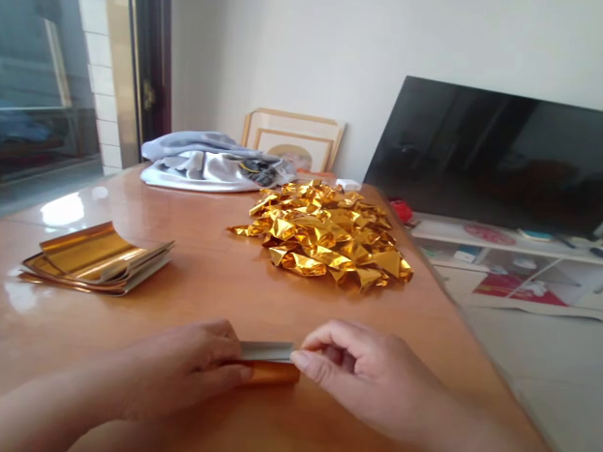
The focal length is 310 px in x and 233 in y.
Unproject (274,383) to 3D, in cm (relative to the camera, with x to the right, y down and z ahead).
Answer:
(-2.7, 20.4, 30.3)

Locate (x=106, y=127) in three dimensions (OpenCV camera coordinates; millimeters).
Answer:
(-856, -576, 1352)

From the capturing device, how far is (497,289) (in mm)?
1728

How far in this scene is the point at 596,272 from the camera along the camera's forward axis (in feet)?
5.178

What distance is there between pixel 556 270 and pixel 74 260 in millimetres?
2060

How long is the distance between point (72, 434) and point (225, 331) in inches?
5.43

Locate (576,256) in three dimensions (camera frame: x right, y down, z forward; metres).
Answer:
(1.335, 0.193, 1.504)

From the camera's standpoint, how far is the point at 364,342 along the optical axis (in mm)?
250

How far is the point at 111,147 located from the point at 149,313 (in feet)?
4.585

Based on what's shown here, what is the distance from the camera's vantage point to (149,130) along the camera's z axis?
132.5 cm

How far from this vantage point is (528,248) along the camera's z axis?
4.956 ft

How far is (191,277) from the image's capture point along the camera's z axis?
0.458 meters

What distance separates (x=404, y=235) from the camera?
756 millimetres

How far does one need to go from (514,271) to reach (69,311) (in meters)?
2.116

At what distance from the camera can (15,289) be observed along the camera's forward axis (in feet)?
1.306

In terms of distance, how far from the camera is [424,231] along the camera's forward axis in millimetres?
1456

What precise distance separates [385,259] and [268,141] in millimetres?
1283

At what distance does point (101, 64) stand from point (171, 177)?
841 millimetres
